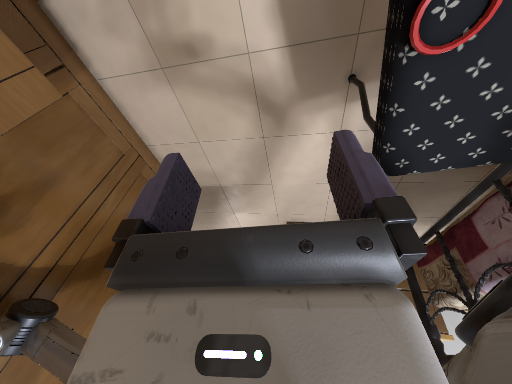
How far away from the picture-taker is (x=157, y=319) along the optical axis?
0.179 feet

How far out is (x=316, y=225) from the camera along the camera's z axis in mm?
65

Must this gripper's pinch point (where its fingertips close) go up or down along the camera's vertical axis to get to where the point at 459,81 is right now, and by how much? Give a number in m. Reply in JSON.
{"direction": "up", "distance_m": 0.117}

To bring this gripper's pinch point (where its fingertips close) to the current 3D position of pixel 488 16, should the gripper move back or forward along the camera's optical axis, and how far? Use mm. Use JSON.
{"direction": "forward", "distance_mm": 54}

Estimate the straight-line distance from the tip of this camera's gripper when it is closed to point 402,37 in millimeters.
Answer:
247

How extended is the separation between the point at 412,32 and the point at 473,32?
0.188ft

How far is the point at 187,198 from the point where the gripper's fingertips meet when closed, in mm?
52

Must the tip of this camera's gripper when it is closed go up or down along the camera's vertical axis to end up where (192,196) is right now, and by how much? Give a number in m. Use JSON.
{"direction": "down", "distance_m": 0.022}

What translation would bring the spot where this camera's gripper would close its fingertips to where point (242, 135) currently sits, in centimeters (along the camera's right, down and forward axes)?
(-6.4, -24.4, 75.3)

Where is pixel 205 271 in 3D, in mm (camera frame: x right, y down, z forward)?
(-16, 26, 62)

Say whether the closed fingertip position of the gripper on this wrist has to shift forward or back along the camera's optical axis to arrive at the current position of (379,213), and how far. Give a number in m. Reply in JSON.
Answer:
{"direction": "back", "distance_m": 0.059}

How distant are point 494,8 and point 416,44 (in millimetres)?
59

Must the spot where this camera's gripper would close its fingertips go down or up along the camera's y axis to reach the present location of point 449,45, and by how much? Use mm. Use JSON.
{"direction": "up", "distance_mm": 139}

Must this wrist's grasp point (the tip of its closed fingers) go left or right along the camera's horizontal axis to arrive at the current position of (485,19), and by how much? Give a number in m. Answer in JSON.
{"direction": "right", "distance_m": 0.224}

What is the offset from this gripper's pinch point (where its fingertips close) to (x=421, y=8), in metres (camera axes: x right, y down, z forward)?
(0.161, -0.161, 0.056)

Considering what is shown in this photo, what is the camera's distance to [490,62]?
0.216 metres

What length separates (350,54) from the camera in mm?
590

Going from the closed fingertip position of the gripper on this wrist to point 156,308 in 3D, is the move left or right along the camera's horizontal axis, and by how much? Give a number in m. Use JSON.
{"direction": "left", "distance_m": 0.030}

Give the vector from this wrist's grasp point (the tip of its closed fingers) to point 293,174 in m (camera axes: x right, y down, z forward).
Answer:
(0.204, -0.077, 0.907)
